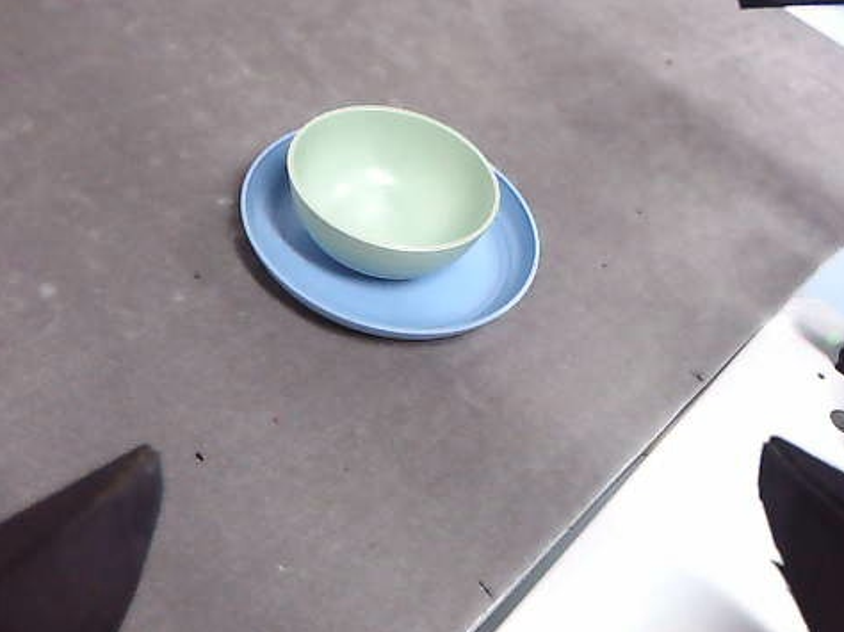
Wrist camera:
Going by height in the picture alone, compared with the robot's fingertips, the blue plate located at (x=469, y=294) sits higher.
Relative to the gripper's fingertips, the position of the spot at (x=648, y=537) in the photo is lower.
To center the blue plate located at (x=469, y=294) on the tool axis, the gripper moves 0.1 in to the right and 5.1 in down.
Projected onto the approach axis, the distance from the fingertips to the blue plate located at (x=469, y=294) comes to 15.1 in.
